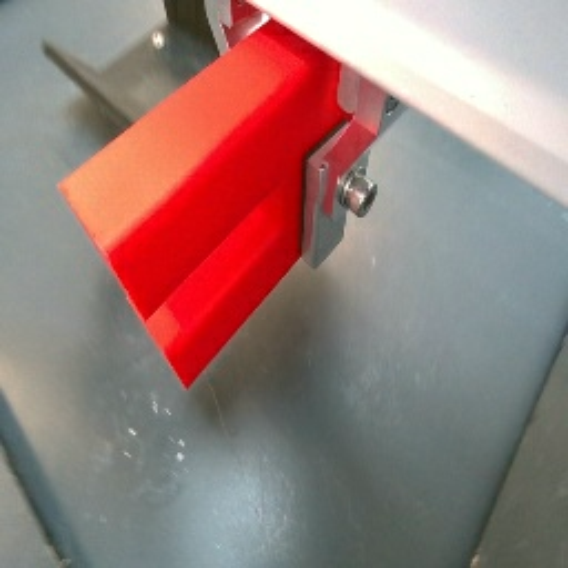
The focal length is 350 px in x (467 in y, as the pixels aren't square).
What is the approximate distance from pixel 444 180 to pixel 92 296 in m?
0.214

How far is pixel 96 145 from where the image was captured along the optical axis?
24.3 cm

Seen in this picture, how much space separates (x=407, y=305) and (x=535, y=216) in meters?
0.092

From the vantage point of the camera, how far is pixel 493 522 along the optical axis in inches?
5.10

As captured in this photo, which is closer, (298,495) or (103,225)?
(103,225)

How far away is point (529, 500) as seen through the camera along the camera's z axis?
127 mm

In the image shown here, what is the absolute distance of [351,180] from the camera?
12.2cm

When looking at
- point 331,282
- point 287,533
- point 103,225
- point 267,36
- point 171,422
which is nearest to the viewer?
point 103,225

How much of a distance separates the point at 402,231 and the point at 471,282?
0.041m

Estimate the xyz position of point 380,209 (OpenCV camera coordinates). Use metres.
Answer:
(0.061, -0.033, 0.206)

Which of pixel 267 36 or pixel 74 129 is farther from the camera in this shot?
pixel 74 129

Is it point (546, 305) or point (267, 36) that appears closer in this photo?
point (267, 36)

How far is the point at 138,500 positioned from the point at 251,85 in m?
0.134

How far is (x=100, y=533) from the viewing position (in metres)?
0.143

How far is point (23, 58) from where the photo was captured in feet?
0.959

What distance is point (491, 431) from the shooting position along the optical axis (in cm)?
15.1

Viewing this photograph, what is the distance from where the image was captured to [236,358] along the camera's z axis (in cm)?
17.2

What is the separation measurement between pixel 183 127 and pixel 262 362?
100mm

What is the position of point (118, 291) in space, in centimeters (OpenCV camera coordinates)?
(-8.8, 0.3, 19.2)

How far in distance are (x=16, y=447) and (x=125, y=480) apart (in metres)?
0.056

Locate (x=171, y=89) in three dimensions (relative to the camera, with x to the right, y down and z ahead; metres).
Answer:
(-0.078, -0.107, 0.253)

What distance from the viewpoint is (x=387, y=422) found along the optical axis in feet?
0.510

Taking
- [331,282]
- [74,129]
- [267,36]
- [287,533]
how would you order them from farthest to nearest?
[74,129]
[331,282]
[287,533]
[267,36]
